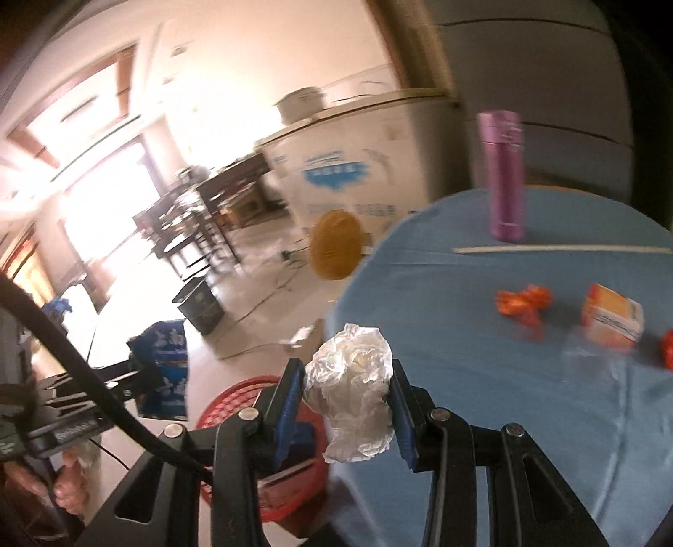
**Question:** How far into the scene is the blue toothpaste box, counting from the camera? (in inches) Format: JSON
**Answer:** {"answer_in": null}

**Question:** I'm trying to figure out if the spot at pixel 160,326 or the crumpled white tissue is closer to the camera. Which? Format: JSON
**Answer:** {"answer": "crumpled white tissue"}

